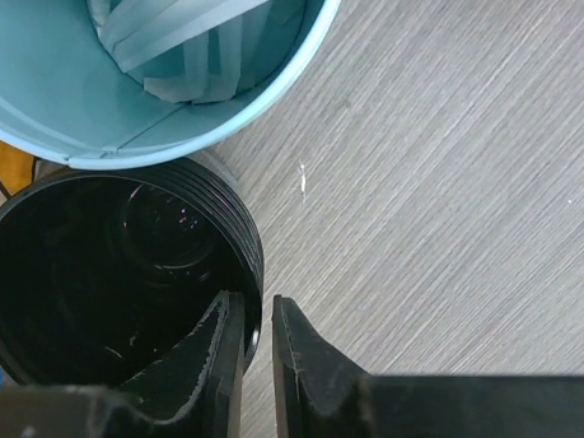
Tell me the distance between the open black cup at (88, 276) and point (529, 45). In inches, please.

Going straight from the open black cup at (88, 276) to point (529, 45) covers 9.2 inches.

What's the distance from my viewpoint to the open black cup at (88, 276) in inches?

Relative to the camera, the open black cup at (88, 276) sits at a depth of 7.6 inches.

Tell me whether point (0, 234) is closer to the camera than point (135, 259). Return a boolean.

true

What's the camera depth reading for point (529, 45) in inches?

By my estimate, point (529, 45) is 10.0 inches from the camera.

From this vantage point, how far off is point (204, 232) in inches?

The camera sees point (204, 232) at a depth of 8.8 inches.

what depth is point (130, 334) at
In inches, please.

The camera is separated from point (130, 334) by 7.5 inches.

